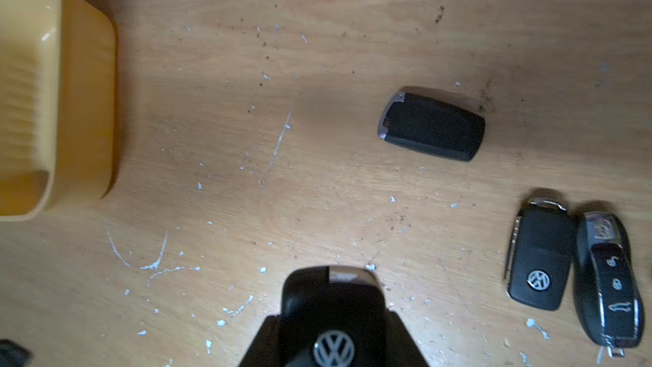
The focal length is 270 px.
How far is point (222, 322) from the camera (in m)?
0.271
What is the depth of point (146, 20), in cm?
32.4
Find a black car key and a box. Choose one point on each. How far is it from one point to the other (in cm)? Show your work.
Black car key: at (333, 347), depth ≈ 7.4 cm
Box: at (84, 101), depth ≈ 28.3 cm
Gap across the image ≈ 27.7 cm
Depth gap = 28.3 − 7.4 = 20.9 cm
Distance = √(gap across the image² + depth gap²) = √(27.7² + 20.9²) = 34.7 cm
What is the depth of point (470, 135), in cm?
19.9
